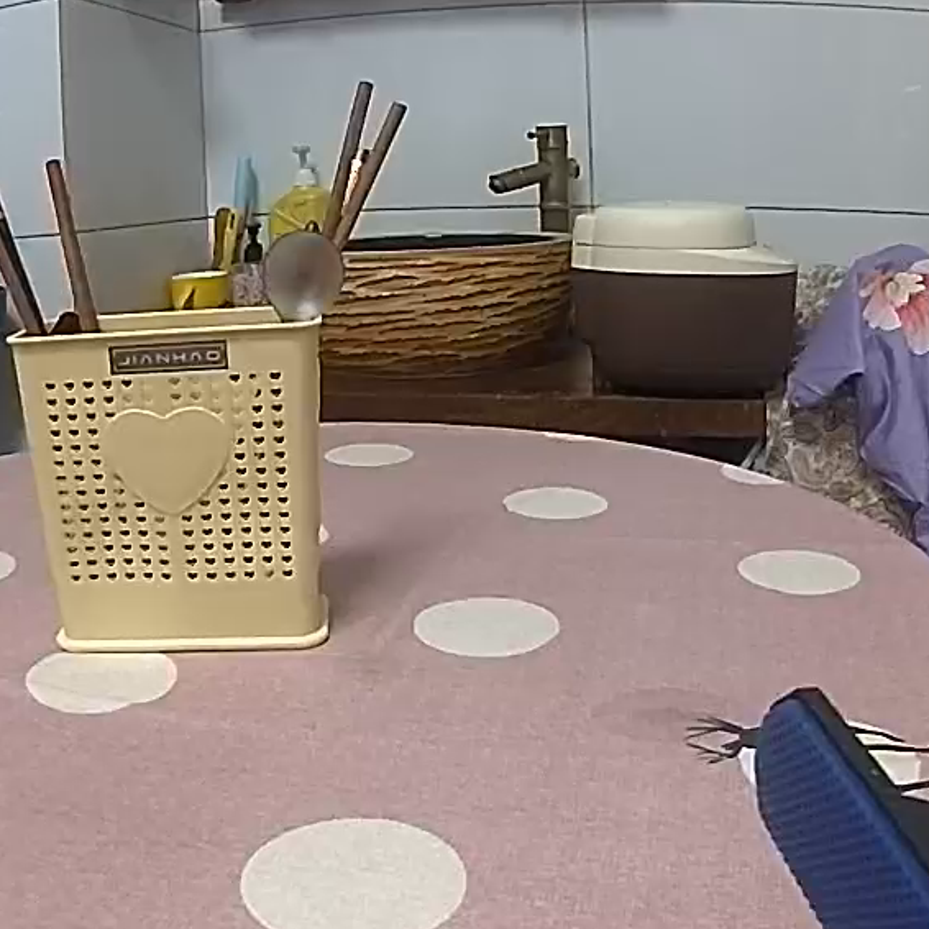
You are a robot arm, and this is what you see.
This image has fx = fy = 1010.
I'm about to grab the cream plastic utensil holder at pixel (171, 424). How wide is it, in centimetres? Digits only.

13.2

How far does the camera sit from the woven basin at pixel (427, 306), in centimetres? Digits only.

106.0

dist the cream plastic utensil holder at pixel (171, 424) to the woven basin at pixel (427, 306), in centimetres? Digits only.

64.8

